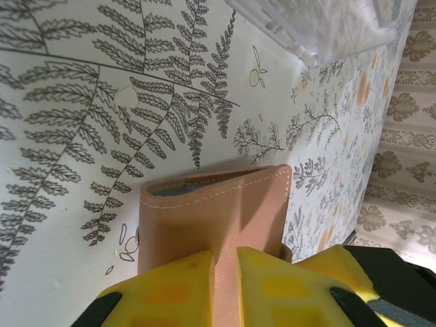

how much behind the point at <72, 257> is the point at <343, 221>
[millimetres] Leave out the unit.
392
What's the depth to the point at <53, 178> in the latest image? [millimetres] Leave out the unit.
63
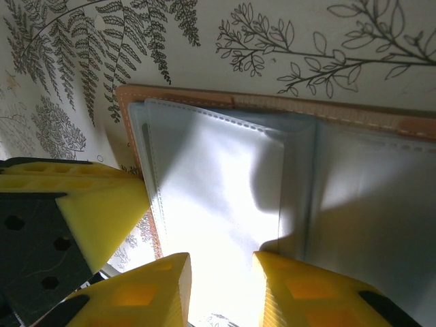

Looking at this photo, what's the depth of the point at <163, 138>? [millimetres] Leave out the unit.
101
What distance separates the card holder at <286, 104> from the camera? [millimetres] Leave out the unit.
74
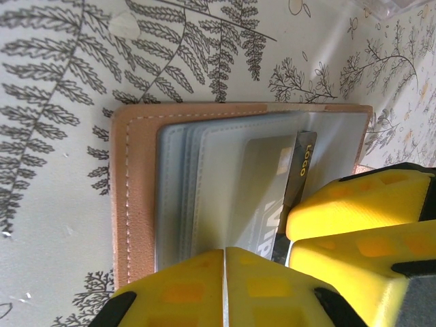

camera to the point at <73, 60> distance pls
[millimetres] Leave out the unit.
58
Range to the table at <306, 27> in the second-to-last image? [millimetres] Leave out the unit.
63
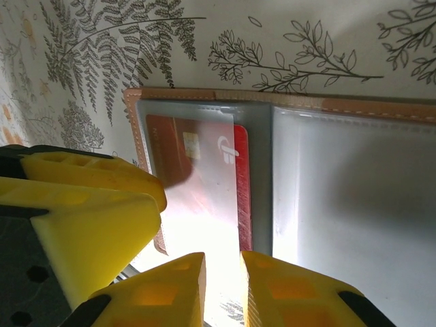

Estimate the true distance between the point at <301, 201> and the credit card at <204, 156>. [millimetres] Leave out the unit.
41
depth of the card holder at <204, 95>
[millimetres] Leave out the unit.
111
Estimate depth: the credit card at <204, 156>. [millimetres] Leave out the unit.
108
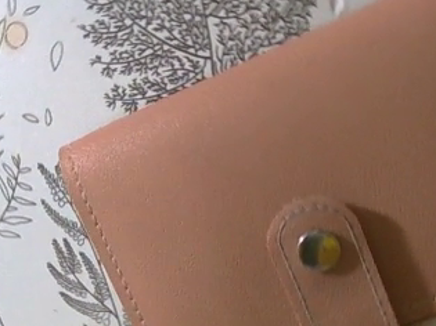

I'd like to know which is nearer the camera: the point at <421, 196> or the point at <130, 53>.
point at <421, 196>
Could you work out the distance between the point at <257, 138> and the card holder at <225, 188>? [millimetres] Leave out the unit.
14
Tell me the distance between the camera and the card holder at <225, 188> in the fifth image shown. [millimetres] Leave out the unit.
129
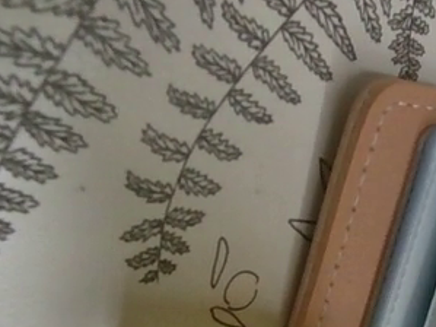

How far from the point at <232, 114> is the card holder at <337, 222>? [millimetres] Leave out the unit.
23
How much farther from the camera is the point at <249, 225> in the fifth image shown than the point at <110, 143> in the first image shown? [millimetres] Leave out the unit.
56
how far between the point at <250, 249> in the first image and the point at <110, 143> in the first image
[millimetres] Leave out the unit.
54
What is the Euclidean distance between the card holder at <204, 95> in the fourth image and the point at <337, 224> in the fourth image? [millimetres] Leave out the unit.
70
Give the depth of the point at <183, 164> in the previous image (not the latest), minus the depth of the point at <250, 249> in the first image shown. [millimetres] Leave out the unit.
43
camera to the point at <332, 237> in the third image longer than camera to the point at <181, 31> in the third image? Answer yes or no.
Yes
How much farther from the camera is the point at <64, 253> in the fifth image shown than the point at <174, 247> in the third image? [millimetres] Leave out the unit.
76
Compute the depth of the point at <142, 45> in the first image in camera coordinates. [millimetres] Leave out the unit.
73
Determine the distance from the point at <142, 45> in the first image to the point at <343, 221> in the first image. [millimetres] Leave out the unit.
477
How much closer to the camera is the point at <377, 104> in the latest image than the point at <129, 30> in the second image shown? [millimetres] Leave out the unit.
23
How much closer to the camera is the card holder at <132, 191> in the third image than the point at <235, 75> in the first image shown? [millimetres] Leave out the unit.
40
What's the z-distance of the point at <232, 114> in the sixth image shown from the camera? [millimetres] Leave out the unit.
68
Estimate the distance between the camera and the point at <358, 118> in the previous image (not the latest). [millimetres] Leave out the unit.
124
